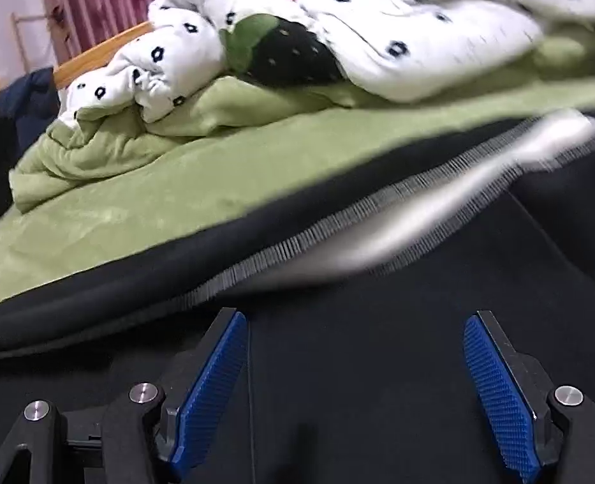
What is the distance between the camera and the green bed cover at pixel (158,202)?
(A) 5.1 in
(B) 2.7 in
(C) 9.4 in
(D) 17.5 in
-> (D) 17.5 in
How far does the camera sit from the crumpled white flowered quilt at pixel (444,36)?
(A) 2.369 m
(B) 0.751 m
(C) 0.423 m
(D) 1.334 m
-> (C) 0.423 m
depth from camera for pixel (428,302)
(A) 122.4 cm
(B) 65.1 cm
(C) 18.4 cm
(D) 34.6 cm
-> (C) 18.4 cm
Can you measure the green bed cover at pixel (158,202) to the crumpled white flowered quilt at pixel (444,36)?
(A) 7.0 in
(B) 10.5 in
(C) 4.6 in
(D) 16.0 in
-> (D) 16.0 in
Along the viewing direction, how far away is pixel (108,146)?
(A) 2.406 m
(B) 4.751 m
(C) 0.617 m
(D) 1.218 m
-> (C) 0.617 m
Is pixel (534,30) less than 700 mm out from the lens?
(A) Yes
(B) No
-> (A) Yes
